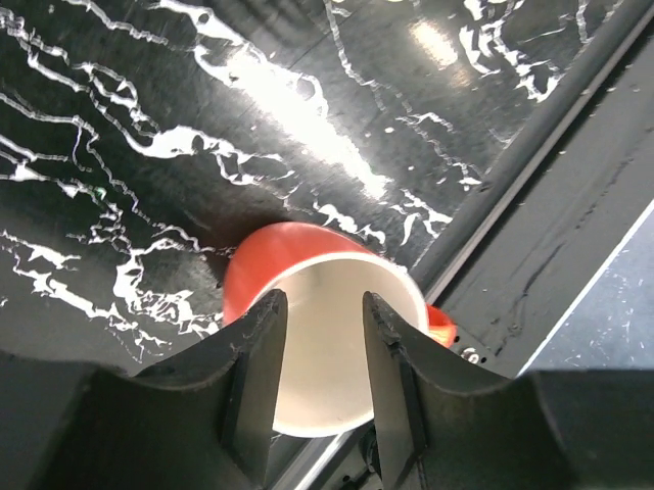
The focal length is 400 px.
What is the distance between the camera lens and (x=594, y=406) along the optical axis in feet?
0.10

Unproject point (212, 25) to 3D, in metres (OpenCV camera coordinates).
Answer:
(-0.059, -0.114, 0.201)

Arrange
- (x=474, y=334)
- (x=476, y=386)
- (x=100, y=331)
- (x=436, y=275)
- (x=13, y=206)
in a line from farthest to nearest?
1. (x=474, y=334)
2. (x=436, y=275)
3. (x=100, y=331)
4. (x=13, y=206)
5. (x=476, y=386)

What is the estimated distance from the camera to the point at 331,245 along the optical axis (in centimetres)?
18.0

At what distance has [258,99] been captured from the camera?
219 mm

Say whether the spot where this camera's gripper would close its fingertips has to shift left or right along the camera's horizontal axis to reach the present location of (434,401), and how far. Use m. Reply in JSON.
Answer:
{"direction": "right", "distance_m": 0.017}

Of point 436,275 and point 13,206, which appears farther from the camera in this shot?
point 436,275

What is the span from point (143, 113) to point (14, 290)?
113 millimetres

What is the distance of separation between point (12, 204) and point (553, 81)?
1.133 feet

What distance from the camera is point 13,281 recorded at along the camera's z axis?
0.20 metres

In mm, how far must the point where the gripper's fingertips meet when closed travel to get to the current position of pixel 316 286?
95

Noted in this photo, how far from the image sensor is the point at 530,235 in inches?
12.50

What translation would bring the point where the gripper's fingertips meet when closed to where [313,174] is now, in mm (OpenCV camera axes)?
(-7, -65, 94)

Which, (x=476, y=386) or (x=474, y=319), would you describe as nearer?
(x=476, y=386)

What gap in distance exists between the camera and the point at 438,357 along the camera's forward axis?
0.282 ft

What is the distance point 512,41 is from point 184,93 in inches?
8.46

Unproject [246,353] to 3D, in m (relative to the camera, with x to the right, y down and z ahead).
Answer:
(-0.018, 0.023, 0.087)

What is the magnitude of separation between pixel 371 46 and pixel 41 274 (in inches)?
8.72

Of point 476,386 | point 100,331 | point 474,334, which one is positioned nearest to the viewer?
point 476,386

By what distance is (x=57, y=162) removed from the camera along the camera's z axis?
195mm

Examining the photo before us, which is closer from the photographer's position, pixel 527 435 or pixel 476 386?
pixel 527 435

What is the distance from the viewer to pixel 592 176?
32.1 centimetres

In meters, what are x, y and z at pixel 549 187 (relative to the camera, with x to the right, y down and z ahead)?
(0.173, -0.048, 0.311)

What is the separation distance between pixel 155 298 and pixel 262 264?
0.286 ft

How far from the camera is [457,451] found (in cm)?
5.5

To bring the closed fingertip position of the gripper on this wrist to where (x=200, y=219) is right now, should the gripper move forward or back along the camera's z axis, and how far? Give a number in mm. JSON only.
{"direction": "forward", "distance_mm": 78}

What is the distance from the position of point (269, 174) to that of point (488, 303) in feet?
0.68
